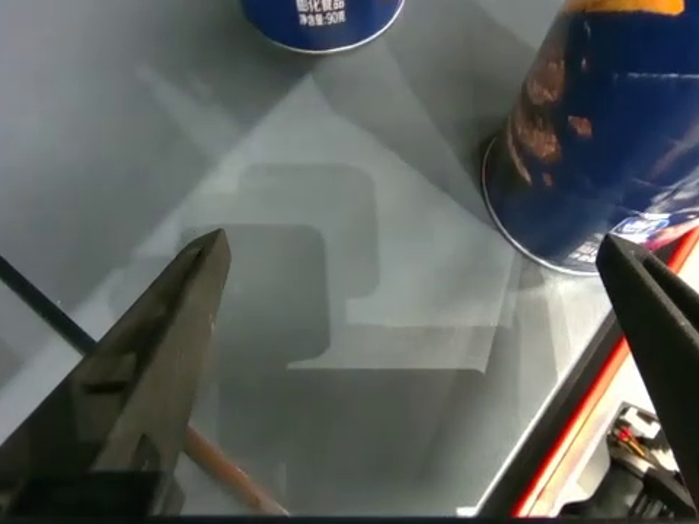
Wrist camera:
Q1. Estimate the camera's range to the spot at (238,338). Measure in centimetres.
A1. Looks like 15.8 centimetres.

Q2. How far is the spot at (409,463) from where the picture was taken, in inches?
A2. Approximately 5.6 inches.

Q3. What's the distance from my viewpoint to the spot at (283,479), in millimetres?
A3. Its depth is about 144 millimetres.

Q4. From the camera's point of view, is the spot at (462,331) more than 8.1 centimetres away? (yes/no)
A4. Yes.

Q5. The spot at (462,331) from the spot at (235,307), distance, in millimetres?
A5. approx 75 millimetres

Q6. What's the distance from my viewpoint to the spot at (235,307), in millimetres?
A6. 161 millimetres or so.

